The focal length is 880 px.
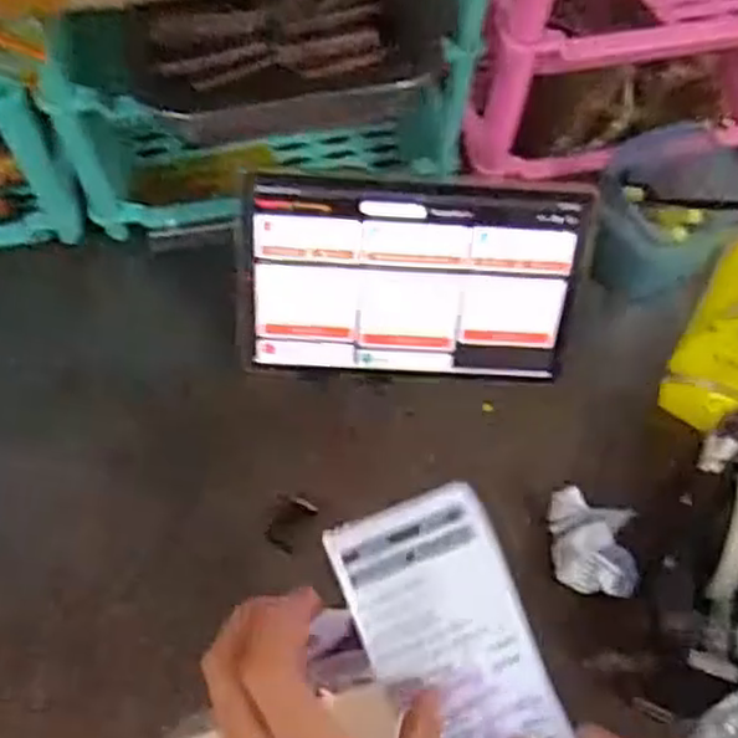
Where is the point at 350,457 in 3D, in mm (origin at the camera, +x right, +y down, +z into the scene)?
(-14, 70, 682)

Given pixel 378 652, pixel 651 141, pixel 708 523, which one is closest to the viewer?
pixel 378 652

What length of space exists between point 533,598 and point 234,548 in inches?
8.94

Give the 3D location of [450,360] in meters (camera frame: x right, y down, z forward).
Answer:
(0.065, -0.006, 0.700)

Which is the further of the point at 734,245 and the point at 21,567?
the point at 734,245

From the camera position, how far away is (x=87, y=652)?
632 mm

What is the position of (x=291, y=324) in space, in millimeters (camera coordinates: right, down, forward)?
(-59, -33, 676)

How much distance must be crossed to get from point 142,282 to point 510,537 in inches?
14.74

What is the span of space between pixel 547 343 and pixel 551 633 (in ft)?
0.727

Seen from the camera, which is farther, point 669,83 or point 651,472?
point 669,83

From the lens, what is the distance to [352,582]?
0.423 meters

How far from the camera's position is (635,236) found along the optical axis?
26.90 inches

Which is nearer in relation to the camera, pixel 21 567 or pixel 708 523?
pixel 708 523

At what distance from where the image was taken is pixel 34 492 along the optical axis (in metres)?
0.691

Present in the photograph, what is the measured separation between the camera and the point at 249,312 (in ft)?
2.191

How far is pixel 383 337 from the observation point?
0.689m

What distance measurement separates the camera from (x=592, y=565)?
2.065 feet

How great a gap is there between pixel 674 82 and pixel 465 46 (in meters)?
0.252

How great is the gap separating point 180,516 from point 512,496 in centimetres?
25.7

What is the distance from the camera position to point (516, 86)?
25.40 inches

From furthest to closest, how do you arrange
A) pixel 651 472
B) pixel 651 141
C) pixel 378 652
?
pixel 651 141, pixel 651 472, pixel 378 652

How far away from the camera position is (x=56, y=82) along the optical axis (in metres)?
0.568

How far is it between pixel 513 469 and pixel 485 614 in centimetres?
26.9
